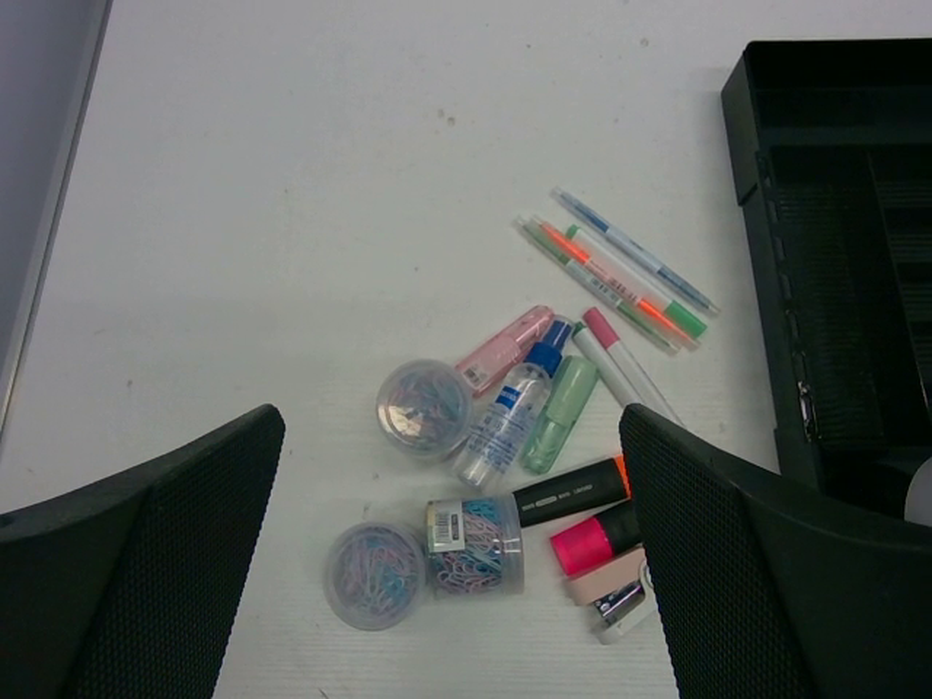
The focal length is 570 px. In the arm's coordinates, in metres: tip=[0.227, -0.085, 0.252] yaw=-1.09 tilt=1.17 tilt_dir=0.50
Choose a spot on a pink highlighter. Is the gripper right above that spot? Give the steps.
Pink highlighter: at (487, 364)
Spot straight below the gripper: (467, 502)
Error right in the image: about 0.012 m
Error up in the image: about 0.095 m
Image right, in the arm's axes = (cos(yaw), sin(yaw)) = (cos(-1.09), sin(-1.09)) = (0.462, -0.887)
Image up, in the arm's axes = (-sin(yaw), cos(yaw)) = (0.887, 0.462)
Move = error right * image right + error up * image up = 0.012 * (0.462, -0.887) + 0.095 * (0.887, 0.462) = (0.090, 0.033) m
New position = tip + move = (0.227, -0.085) + (0.090, 0.033) = (0.317, -0.052) m
Distance to move = sqrt(0.090^2 + 0.033^2) = 0.096 m
Lined up (within 0.02 m)? 0.096 >= 0.02, so no
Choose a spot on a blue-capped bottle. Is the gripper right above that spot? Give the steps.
Blue-capped bottle: at (497, 440)
Spot straight below the gripper: (467, 502)
Error right in the image: about 0.019 m
Error up in the image: about 0.040 m
Image right, in the arm's axes = (cos(yaw), sin(yaw)) = (cos(-1.09), sin(-1.09)) = (0.462, -0.887)
Image up, in the arm's axes = (-sin(yaw), cos(yaw)) = (0.887, 0.462)
Move = error right * image right + error up * image up = 0.019 * (0.462, -0.887) + 0.040 * (0.887, 0.462) = (0.044, 0.002) m
New position = tip + move = (0.227, -0.085) + (0.044, 0.002) = (0.271, -0.083) m
Distance to move = sqrt(0.044^2 + 0.002^2) = 0.044 m
Lined up (within 0.02 m)? 0.044 >= 0.02, so no
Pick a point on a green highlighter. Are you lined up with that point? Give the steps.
Green highlighter: at (577, 374)
Spot straight below the gripper: (467, 502)
Error right in the image: about 0.074 m
Error up in the image: about 0.088 m
Image right, in the arm's axes = (cos(yaw), sin(yaw)) = (cos(-1.09), sin(-1.09)) = (0.462, -0.887)
Image up, in the arm's axes = (-sin(yaw), cos(yaw)) = (0.887, 0.462)
Move = error right * image right + error up * image up = 0.074 * (0.462, -0.887) + 0.088 * (0.887, 0.462) = (0.112, -0.025) m
New position = tip + move = (0.227, -0.085) + (0.112, -0.025) = (0.339, -0.110) m
Distance to move = sqrt(0.112^2 + (-0.025)^2) = 0.115 m
Lined up (within 0.02 m)? 0.115 >= 0.02, so no
